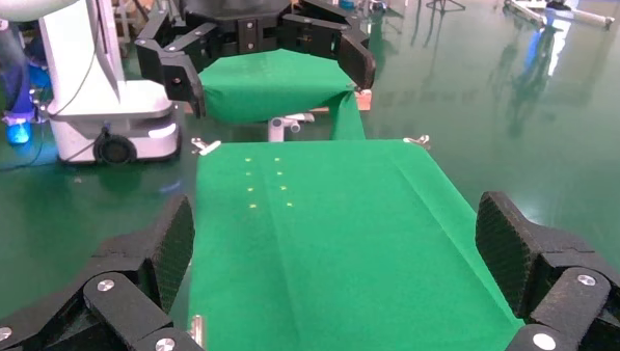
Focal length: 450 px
Say how much deeper the surface at (474,98) sits than the surface at (481,166).
Answer: Approximately 64 cm
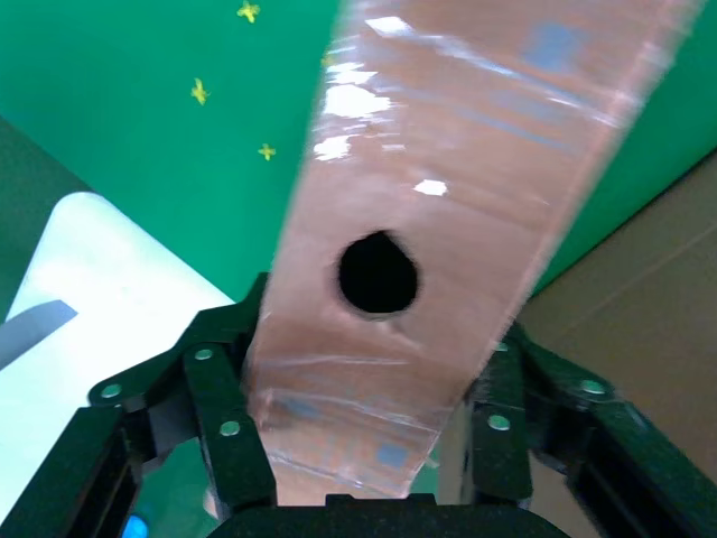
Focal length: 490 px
Say how much deeper the surface at (192,257) sits than the surface at (248,57).
Answer: Approximately 9 cm
